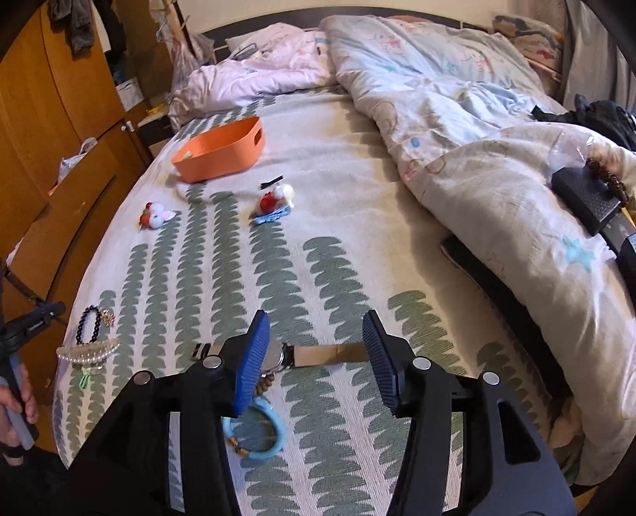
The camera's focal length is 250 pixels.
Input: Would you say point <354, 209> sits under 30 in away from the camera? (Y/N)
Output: Y
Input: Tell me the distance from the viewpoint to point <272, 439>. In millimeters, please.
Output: 175 mm
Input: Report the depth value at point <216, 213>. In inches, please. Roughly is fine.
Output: 15 in
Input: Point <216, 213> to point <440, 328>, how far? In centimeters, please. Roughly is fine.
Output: 37 cm
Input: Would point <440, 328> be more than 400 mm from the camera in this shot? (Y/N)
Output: N
